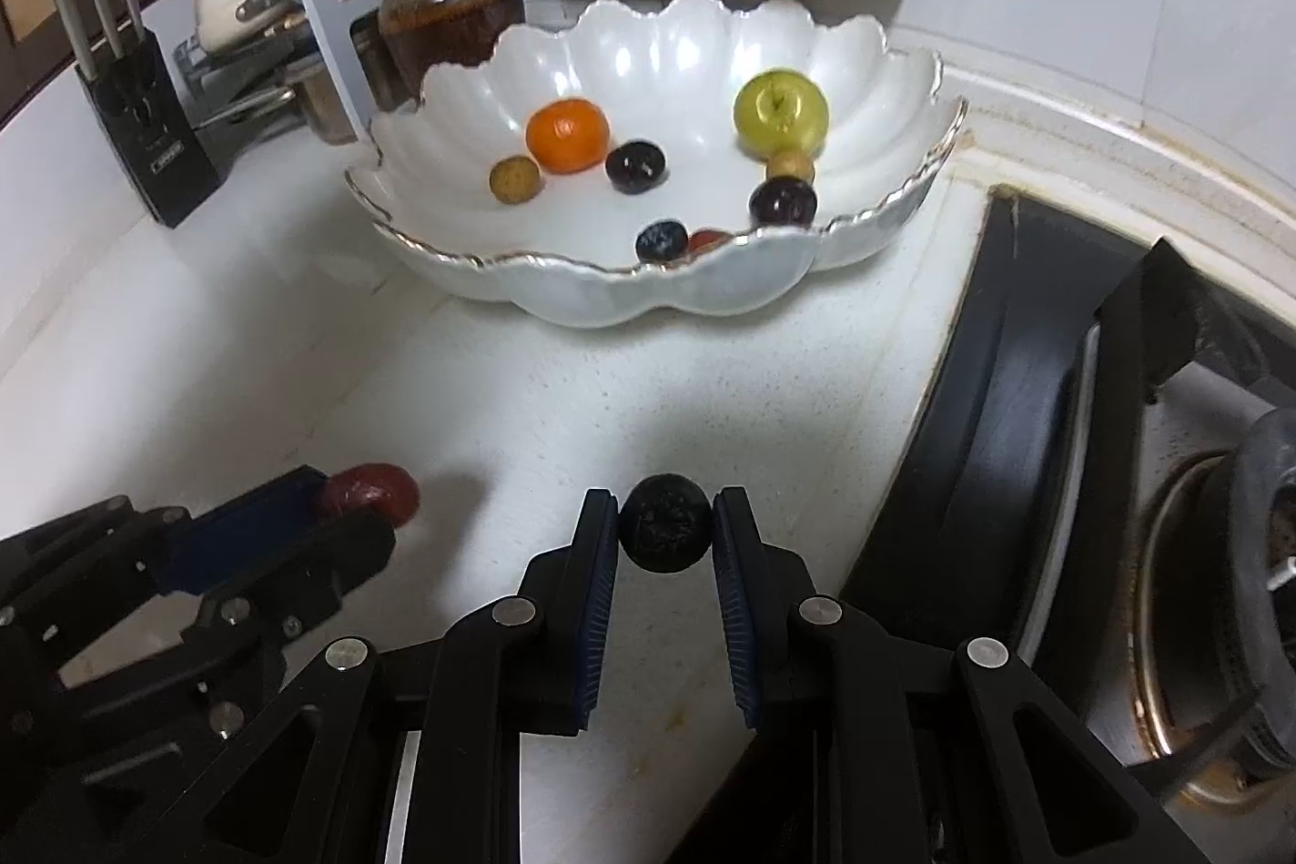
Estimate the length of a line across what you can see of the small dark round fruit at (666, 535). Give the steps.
Actual span ≈ 2.2 cm
Edge pixels: (666, 473), (666, 574)
Span in pixels = 574 - 473 = 101 px
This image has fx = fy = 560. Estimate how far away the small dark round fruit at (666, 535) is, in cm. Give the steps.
Distance = focal length × actual span / span in pixels = 560 × 2.2 / 101 = 12.2 cm
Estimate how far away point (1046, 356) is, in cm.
18.4
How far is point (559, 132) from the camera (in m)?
0.27
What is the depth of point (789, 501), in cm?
16.7
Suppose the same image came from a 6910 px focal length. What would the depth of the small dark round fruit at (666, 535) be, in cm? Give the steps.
Distance = focal length × actual span / span in pixels = 6910 × 2.2 / 101 = 150.5 cm
